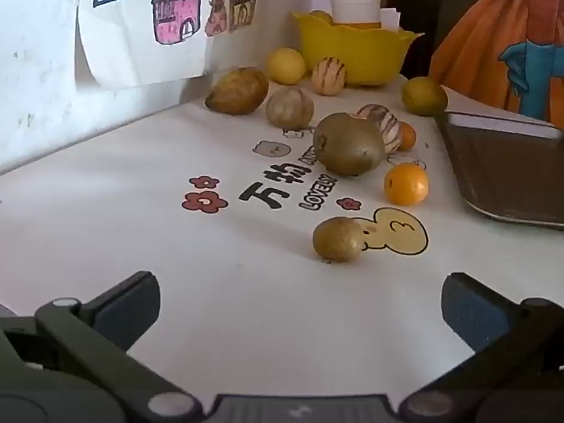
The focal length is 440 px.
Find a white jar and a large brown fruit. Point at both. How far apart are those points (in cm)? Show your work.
White jar: at (355, 3), depth ~ 65.9 cm
Large brown fruit: at (349, 145), depth ~ 35.4 cm
Difference in the image plane ~ 24.6 cm
Depth difference = 65.9 - 35.4 = 30.5 cm
Straight-line distance = sqrt(difference in the image plane**2 + depth difference**2) = sqrt(24.6**2 + 30.5**2) = 39.2 cm
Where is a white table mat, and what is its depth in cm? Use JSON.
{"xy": [154, 233], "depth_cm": 25.6}
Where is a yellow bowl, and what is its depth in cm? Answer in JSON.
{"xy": [357, 48], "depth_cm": 64.7}
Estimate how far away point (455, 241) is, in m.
0.30
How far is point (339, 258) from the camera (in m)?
0.25
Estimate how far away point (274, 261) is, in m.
0.25
